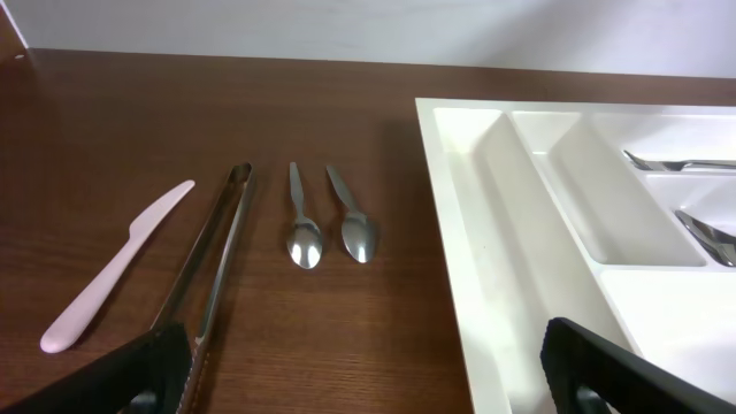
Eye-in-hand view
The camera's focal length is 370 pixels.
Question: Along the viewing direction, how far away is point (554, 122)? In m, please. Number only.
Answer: 0.384

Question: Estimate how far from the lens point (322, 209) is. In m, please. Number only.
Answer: 0.335

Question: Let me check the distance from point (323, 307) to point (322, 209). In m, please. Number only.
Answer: 0.100

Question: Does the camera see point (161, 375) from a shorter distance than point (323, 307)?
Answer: yes

